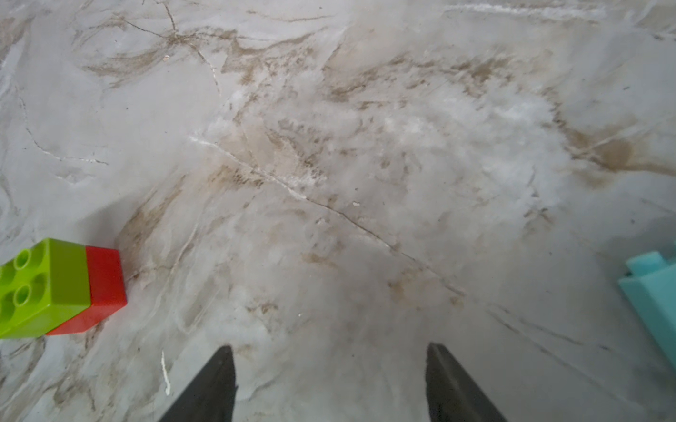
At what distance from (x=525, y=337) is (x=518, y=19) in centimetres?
13.3

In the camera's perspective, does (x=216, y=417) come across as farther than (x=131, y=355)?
No

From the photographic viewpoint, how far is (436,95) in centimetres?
15.2

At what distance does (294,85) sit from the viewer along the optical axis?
0.176 meters

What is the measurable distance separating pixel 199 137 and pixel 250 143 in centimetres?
3.6

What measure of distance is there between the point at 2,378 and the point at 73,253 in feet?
0.321

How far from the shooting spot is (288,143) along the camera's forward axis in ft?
0.556

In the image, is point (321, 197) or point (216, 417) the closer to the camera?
point (216, 417)

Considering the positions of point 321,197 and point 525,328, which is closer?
point 525,328

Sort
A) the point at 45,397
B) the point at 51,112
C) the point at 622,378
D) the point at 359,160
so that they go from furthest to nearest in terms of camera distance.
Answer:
the point at 51,112 > the point at 45,397 > the point at 359,160 > the point at 622,378

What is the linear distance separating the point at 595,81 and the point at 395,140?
86 millimetres

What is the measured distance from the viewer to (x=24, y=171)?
0.743 ft

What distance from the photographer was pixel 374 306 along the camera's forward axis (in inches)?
5.53

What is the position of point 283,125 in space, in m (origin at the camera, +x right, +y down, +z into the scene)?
(-0.030, -0.044, 0.173)

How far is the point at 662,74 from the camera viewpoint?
128 millimetres

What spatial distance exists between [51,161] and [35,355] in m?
0.118

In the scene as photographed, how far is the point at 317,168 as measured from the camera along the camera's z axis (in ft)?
0.530

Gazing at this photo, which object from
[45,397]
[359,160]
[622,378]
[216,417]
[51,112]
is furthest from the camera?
[51,112]

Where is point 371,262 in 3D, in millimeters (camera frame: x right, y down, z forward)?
(15, 21, 144)

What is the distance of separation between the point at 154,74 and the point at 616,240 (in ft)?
0.867

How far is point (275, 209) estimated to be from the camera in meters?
0.163

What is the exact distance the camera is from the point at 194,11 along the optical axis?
214 millimetres

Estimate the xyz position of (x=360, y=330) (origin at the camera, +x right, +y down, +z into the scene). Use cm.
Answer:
(0.9, 4.6, 14.0)
